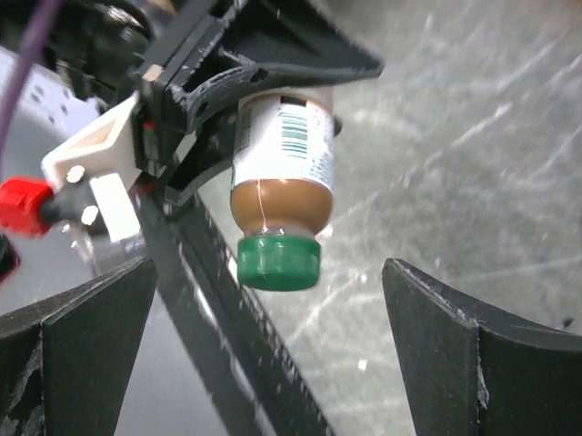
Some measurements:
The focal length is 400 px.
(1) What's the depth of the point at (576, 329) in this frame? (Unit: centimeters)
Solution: 45.6 centimeters or so.
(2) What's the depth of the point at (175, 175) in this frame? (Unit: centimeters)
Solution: 22.4 centimeters or so.
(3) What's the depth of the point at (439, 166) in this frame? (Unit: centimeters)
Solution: 53.4 centimeters or so.
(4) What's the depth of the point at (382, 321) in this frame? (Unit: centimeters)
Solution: 49.8 centimeters or so.
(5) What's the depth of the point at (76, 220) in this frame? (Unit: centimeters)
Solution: 15.4 centimeters or so.
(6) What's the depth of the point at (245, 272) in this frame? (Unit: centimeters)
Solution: 17.5 centimeters or so.
